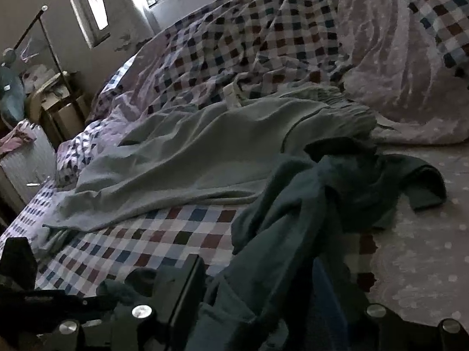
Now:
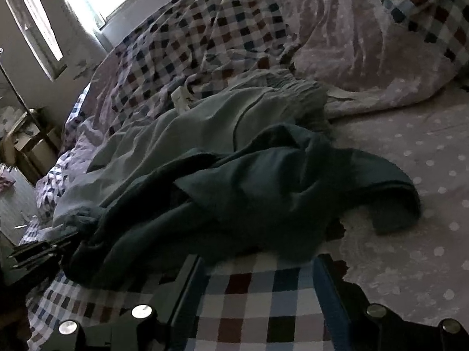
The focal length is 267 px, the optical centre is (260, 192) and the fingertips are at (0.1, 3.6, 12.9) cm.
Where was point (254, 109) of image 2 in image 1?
[309, 121]
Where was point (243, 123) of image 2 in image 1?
[296, 131]
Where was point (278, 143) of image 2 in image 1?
[334, 153]
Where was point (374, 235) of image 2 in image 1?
[402, 256]
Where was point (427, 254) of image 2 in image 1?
[442, 279]
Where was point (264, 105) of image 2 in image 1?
[320, 119]
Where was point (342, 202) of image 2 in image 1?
[378, 222]
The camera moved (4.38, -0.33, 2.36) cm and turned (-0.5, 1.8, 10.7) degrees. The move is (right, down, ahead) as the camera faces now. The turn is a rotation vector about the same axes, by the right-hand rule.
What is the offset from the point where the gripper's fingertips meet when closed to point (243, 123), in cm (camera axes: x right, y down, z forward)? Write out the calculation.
Match in image 1: (296, 131)
Lens distortion: small
Corrected for the turn = (296, 131) rotated by (0.5, -1.8, -10.7) degrees = (275, 124)
Disparity in x = 275 - 243 = 32 px
Pixels from centre = 275 - 260 = 15 px
Depth = (focal length * move right - pixels from centre * move ahead) / disparity = (267 * 4.38 - 15 * 2.36) / 32 = (1169.46 - 35.4) / 32 = 1134.06 / 32 = 35.4 cm
Right of the camera ≈ -2.3 cm
Down from the camera ≈ -9.4 cm
From the fingertips = (right, down, depth) - fingertips = (-2.3, -9.4, 35.4) - (0.1, 3.6, 12.9) = (-2.4, -13.0, 22.5) cm
If I closed now, would that point be between the fingertips? no
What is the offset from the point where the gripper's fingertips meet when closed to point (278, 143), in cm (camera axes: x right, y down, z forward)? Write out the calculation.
Match in image 1: (334, 153)
Lens distortion: small
Corrected for the turn = (334, 153) rotated by (0.5, -1.8, -10.7) degrees = (317, 139)
Disparity in x = 317 - 278 = 39 px
Pixels from centre = 317 - 260 = 57 px
Depth = (focal length * move right - pixels from centre * move ahead) / disparity = (267 * 4.38 - 57 * 2.36) / 39 = (1169.46 - 134.52) / 39 = 1034.94 / 39 = 26.5 cm
Right of the camera ≈ 1.9 cm
Down from the camera ≈ -5.1 cm
From the fingertips = (right, down, depth) - fingertips = (1.9, -5.1, 26.5) - (0.1, 3.6, 12.9) = (1.8, -8.7, 13.6) cm
If I closed now, would that point be between the fingertips? no
